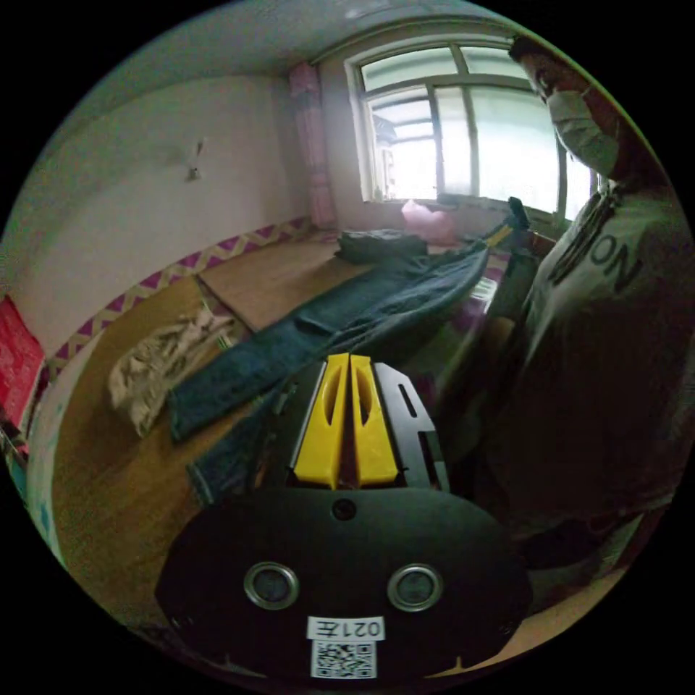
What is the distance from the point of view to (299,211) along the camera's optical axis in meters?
1.88

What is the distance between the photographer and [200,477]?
248mm

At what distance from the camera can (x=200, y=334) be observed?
1.744ft

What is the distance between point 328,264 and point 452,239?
0.94 m

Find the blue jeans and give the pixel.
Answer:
[340,318]

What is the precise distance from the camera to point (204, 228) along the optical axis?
135.2 centimetres

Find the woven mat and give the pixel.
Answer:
[123, 492]

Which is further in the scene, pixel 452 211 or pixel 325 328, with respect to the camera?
pixel 452 211

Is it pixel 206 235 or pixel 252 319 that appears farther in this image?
pixel 206 235

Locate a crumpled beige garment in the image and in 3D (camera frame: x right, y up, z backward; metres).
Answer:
(166, 355), at (-0.519, -0.005, -0.440)

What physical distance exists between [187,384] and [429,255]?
3.945 ft

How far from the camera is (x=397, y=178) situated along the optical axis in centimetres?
151.5

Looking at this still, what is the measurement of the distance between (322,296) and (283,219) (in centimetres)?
172.3

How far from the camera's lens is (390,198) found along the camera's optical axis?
1635 mm

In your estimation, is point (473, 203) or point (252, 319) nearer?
point (252, 319)

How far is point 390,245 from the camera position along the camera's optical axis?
0.92 metres

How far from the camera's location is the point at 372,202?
5.303 ft

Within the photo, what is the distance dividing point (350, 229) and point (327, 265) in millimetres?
1213

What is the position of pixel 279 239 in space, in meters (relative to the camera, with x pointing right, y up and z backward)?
(-0.750, 1.192, -1.903)

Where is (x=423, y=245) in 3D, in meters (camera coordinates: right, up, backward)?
(0.402, 0.594, -1.000)
